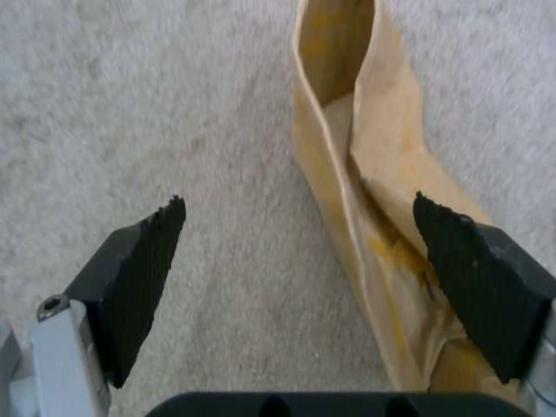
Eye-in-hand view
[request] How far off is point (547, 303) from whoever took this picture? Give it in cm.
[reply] 7.0 cm
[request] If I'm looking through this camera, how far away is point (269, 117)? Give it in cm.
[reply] 18.3 cm
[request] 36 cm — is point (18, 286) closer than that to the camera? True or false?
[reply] true
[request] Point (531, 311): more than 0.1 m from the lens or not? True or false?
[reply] false
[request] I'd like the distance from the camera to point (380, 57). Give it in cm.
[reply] 14.8 cm
